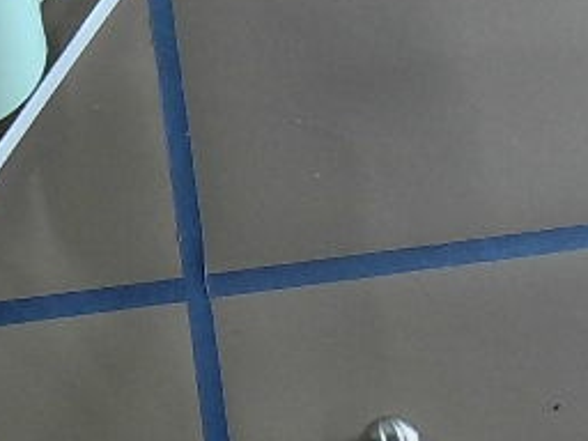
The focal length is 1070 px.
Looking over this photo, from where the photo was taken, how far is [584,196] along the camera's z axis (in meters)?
0.441

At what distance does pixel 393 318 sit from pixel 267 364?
0.054 meters

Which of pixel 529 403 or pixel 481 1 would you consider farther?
pixel 481 1

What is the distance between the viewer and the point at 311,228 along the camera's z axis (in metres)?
0.433

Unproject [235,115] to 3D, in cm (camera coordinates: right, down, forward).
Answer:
(-2.4, -4.2, 44.1)

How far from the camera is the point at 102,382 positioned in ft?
1.367

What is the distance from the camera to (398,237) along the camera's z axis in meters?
0.434

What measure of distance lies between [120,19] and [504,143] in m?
0.165

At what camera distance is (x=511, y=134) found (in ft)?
1.459

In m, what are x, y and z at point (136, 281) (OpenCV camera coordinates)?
(-0.063, 0.024, 0.426)

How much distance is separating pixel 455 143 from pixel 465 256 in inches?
1.83

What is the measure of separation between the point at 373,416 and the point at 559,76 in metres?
0.159

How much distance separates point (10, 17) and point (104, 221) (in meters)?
0.121

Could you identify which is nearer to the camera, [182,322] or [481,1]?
[182,322]

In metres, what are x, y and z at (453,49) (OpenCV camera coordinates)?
(0.065, -0.070, 0.451)

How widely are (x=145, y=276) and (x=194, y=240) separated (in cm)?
2.4

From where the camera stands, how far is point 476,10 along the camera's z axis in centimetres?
45.5

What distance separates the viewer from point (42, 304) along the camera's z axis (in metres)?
0.422

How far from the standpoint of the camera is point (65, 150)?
43.5 cm

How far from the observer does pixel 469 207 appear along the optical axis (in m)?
0.438

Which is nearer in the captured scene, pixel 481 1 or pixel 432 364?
pixel 432 364
